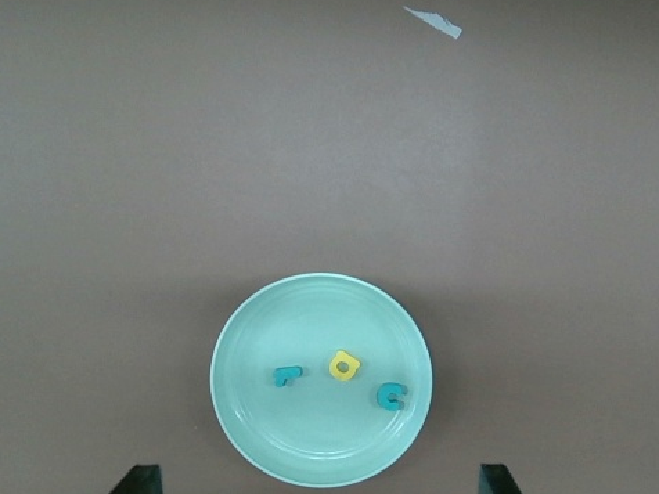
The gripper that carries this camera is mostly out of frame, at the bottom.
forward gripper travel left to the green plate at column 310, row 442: 33.1 cm
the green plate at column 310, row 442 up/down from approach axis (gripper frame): 12.7 cm down
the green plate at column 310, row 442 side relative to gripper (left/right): left
